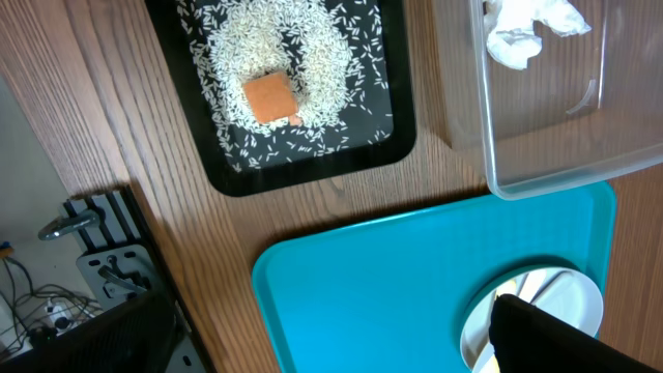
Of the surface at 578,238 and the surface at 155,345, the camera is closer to the surface at 155,345.
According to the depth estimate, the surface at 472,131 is 0.28 m from the camera.
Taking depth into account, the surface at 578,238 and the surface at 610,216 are 0.04 m apart.
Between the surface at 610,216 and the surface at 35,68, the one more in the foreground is the surface at 35,68.
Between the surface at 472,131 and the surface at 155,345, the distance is 0.27 m.
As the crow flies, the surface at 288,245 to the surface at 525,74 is 0.29 m.
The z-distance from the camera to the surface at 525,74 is 0.33 m.
